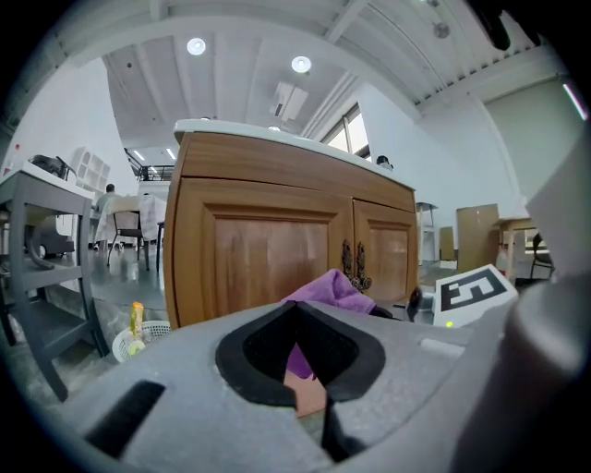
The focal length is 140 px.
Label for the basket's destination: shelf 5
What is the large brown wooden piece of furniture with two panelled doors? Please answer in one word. Cabinet
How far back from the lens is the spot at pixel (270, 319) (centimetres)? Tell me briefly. Depth: 7.9 centimetres.
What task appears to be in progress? Handling a purple cloth
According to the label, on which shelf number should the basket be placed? Shelf 5
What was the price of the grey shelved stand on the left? The photo cannot show that.
